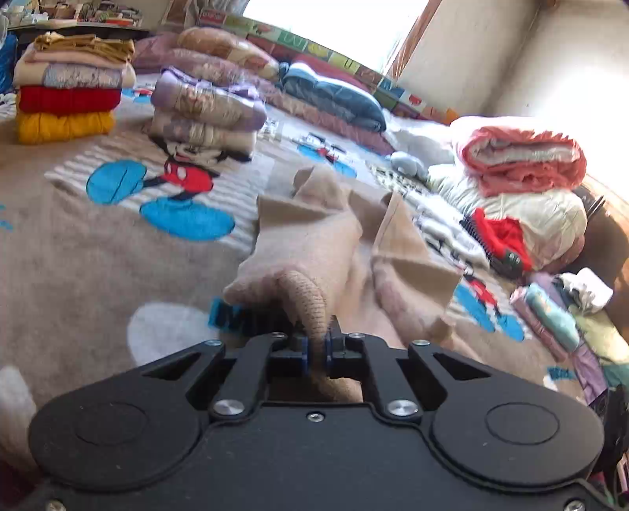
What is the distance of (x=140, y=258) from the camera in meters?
0.23

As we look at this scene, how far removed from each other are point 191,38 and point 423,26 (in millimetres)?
1385

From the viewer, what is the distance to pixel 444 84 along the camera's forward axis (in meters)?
1.59

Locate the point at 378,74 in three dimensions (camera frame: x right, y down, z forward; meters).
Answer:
(0.385, -1.099, 1.521)

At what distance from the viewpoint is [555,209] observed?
0.74m

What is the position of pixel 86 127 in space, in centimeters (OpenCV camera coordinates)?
(-37.6, -20.8, 33.5)

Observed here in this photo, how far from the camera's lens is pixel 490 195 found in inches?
35.08

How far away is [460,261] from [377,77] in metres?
1.43

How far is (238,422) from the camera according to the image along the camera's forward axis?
0.180 ft

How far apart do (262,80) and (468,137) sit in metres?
0.92

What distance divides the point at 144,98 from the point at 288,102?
71.7 cm

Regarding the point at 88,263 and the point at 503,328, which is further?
the point at 503,328

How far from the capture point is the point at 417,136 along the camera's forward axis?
1.30m

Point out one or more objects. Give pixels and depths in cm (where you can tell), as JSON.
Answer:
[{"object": "fuzzy tan knit sweater", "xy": [314, 252]}, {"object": "rolled coral-pink quilt", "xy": [518, 157], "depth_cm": 84.6}, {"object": "cartoon mouse", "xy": [188, 177], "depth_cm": 37.9}]

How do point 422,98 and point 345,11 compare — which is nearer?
point 345,11

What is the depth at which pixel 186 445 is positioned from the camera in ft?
0.15

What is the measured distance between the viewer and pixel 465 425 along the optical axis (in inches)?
1.96

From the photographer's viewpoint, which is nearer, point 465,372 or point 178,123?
point 465,372
